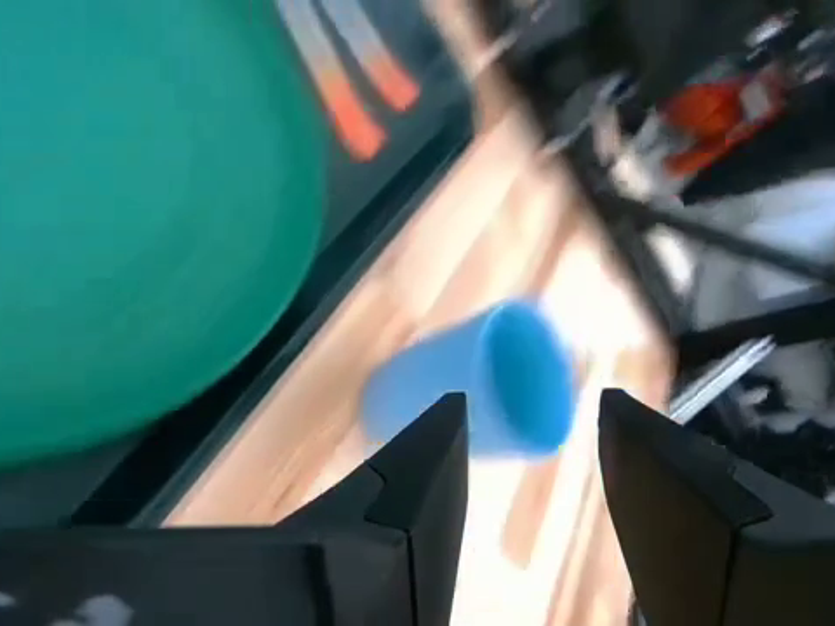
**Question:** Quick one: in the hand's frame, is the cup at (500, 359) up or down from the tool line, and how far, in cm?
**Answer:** Go 7.2 cm down.

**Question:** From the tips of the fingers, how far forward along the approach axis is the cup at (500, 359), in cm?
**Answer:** 19.0 cm from the fingertips.

